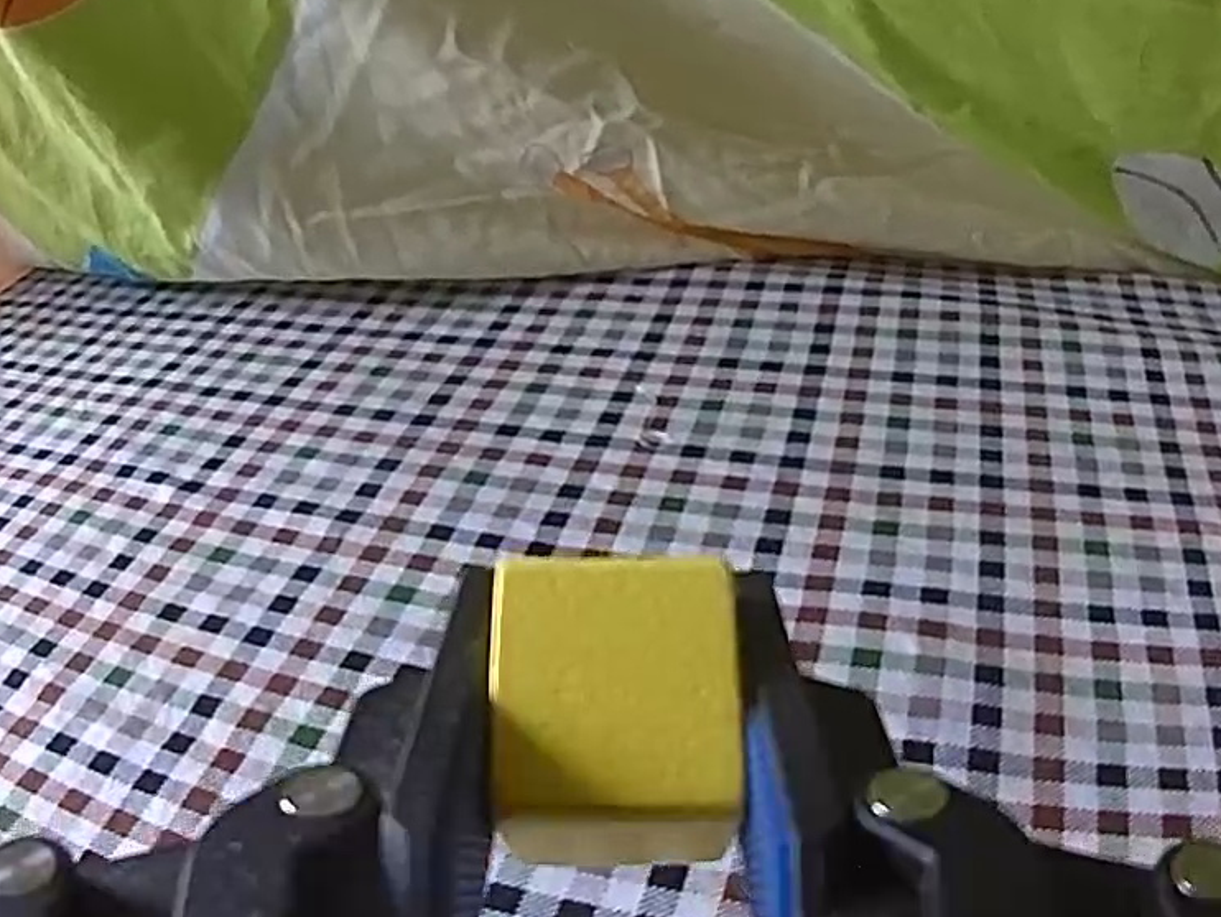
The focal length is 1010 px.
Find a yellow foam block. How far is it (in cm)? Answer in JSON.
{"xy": [611, 705], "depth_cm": 9.2}
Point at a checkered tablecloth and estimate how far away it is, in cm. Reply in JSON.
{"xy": [311, 511], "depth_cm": 27.0}
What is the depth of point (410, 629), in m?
0.23
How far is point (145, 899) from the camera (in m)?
0.07
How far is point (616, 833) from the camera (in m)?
0.09
